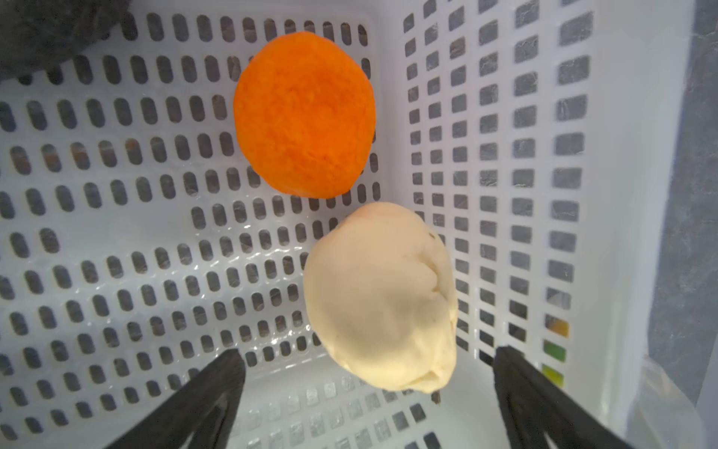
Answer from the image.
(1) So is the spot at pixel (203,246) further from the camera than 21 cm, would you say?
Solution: No.
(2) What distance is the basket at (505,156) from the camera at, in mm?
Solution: ~94 mm.
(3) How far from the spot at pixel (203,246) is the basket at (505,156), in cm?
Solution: ~14.1 cm.
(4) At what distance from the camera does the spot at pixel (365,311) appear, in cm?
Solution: ~8.7 cm.
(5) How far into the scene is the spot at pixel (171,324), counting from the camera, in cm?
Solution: ~12.8 cm.
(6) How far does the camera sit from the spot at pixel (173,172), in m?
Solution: ~0.117 m.
